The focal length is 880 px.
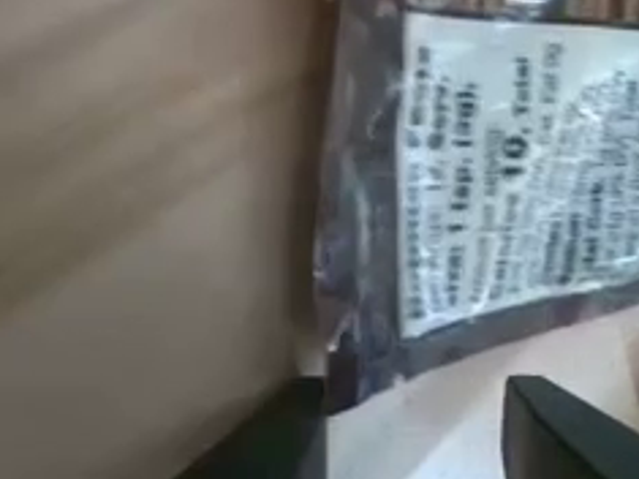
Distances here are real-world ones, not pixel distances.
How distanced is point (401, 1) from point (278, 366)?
0.046 m

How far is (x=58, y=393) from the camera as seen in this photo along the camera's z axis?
0.089 metres

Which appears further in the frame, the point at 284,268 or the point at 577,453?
the point at 284,268

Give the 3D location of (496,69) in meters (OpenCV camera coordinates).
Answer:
(0.023, -0.022, 0.117)

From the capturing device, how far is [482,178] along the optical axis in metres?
0.120

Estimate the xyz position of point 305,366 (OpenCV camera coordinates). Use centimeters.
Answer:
(-0.2, 1.6, 10.9)

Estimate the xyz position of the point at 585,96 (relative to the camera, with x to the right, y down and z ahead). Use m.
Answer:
(0.038, -0.020, 0.124)

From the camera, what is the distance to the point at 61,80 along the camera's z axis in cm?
8.2

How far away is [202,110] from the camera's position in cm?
9.2

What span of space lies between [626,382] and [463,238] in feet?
0.200

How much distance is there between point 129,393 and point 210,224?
0.020 metres

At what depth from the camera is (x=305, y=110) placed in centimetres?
10.1

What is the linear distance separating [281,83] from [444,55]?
0.083 ft

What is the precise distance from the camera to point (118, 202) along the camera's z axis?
0.291ft

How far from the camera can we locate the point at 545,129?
0.403ft

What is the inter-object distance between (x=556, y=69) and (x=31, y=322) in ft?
0.251

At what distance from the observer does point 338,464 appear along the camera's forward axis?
0.116 meters

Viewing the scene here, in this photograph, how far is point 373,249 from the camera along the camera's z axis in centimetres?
10.9
